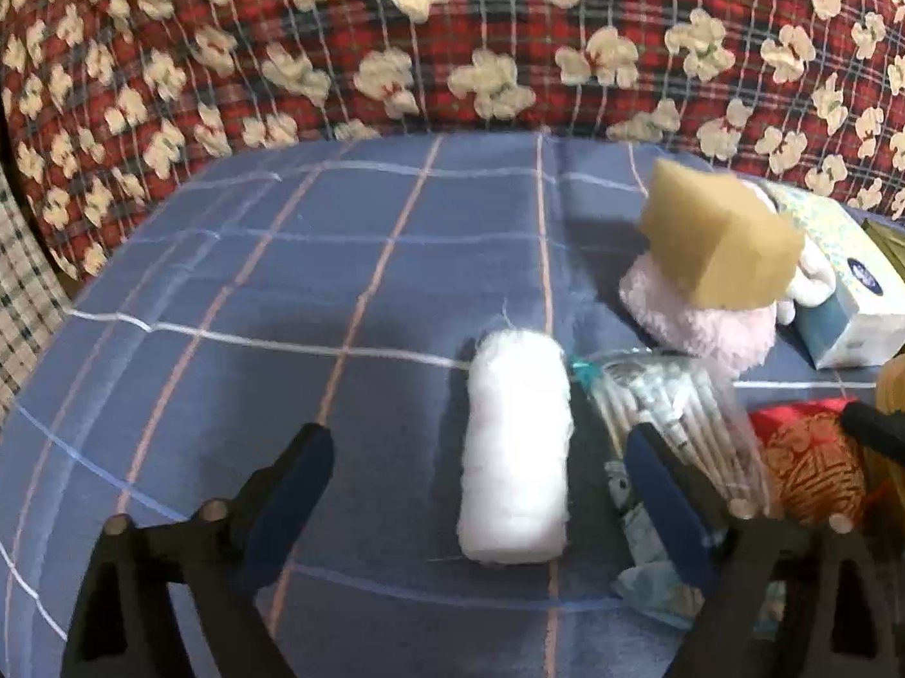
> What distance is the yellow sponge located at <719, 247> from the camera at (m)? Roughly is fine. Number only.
0.12
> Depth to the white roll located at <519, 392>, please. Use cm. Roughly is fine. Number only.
12
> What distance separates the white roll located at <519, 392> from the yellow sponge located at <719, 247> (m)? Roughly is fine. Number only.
0.09
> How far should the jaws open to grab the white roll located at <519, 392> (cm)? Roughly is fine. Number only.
3
